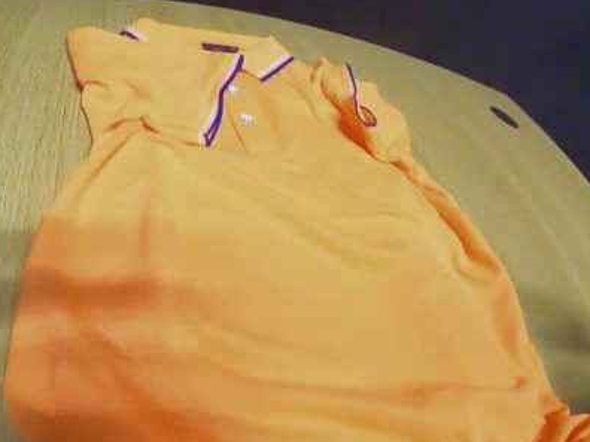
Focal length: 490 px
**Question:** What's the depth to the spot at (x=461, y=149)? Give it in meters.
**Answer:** Approx. 0.514 m.

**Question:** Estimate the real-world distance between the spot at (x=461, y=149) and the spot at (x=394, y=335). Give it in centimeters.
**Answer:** Approx. 33.4 cm.

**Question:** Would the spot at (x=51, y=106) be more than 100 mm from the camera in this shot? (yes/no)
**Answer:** Yes.

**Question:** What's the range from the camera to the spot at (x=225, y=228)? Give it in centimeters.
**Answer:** Approx. 26.5 cm.

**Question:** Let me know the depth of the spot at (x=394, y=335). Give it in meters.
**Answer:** Approx. 0.256 m.

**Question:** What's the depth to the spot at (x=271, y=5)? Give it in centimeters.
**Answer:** Approx. 65.6 cm.

